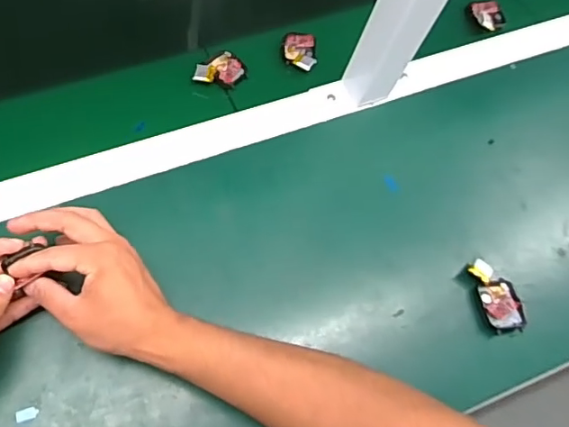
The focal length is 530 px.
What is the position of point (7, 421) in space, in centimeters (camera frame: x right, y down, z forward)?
(-21.9, 16.3, 39.5)

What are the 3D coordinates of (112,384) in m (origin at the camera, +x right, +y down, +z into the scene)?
(-0.144, 0.140, 0.425)

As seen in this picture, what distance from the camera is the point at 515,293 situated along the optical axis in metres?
0.52

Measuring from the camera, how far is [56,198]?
0.47 metres

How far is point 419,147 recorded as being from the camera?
1.864 ft

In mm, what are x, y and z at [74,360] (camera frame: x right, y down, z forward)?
(-177, 122, 424)

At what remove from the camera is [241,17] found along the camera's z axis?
95.9cm

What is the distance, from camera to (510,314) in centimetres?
50.6

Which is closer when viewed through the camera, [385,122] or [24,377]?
[24,377]

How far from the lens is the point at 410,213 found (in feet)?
1.80

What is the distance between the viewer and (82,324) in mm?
373

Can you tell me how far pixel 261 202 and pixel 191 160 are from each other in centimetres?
8.1

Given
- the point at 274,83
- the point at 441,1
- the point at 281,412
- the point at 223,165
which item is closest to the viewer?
the point at 281,412

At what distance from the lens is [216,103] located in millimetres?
562

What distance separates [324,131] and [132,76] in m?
0.21

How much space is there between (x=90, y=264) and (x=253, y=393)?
0.15 metres

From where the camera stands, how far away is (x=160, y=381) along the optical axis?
43.3 centimetres

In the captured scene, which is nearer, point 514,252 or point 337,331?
point 337,331

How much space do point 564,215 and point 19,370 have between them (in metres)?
0.53

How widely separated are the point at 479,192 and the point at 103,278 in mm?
385

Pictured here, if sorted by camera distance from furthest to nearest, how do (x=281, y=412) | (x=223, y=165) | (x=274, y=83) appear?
1. (x=274, y=83)
2. (x=223, y=165)
3. (x=281, y=412)

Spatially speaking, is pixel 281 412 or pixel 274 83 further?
pixel 274 83
